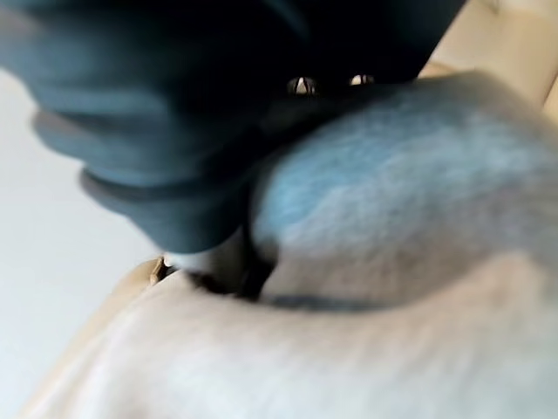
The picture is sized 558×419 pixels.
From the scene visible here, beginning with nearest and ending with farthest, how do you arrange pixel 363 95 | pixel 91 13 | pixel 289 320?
pixel 91 13
pixel 289 320
pixel 363 95

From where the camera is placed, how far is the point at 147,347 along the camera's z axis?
0.211 feet

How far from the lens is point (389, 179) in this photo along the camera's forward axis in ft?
0.22

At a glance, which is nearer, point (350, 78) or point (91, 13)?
point (91, 13)

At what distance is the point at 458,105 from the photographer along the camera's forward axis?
0.07m

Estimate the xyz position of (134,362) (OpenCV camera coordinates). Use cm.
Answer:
(-3.1, 3.2, 6.4)

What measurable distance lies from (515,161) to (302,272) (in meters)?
0.05

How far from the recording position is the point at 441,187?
0.06 meters

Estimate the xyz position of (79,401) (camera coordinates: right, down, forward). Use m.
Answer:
(-0.047, 0.044, 0.068)

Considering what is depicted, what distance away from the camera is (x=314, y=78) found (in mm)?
64

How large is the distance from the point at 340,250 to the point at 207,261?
0.123 feet

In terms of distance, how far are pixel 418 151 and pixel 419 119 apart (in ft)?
0.03

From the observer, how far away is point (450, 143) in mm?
67

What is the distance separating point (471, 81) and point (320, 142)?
0.05m

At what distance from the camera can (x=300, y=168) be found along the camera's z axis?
0.242 feet

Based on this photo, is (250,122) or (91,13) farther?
(250,122)

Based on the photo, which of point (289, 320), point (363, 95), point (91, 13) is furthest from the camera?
point (363, 95)

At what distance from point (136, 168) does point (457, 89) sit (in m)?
0.09

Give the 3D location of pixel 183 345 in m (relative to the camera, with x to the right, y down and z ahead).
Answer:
(-0.019, 0.027, 0.061)

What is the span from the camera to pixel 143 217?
6.9cm

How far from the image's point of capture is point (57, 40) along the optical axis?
1.52 inches
